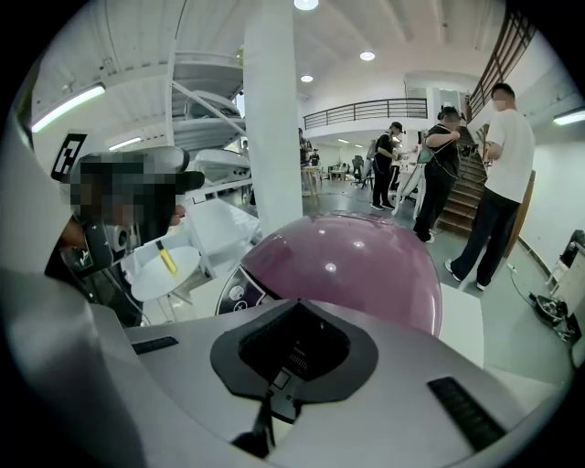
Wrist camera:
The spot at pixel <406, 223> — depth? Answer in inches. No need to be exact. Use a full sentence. In camera coordinates, the spot at pixel <406, 223> has a depth of 73 in.
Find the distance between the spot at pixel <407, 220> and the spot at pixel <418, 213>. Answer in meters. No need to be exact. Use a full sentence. The spot at pixel <418, 213> lies at a distance from the spot at pixel <407, 220> of about 0.24 m.
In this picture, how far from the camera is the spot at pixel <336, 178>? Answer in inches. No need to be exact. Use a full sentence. The distance between the lens and the spot at pixel <336, 178> is 213 in.
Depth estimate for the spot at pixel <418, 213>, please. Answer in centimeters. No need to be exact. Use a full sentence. The spot at pixel <418, 213> appears at a camera distance of 186 cm.
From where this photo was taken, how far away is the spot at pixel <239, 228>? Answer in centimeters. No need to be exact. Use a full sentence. Looking through the camera, the spot at pixel <239, 228> is about 113 cm away.
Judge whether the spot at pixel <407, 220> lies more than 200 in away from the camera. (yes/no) no
